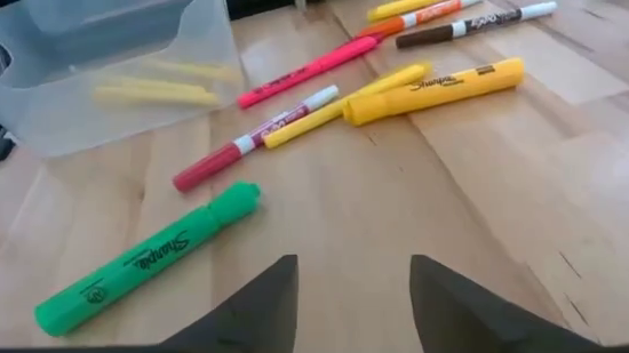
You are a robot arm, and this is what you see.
Prompt: Find the left/right offset of the green marker relative to the tips of the gripper. A rough figure will do. Write numbers in words.
Response: left by ten centimetres

Prompt: After a 3 centimetres push forward along its pointing axis, is the end effector still shy of the green marker? Write 1 for yes and 0 for no.
Response: 1

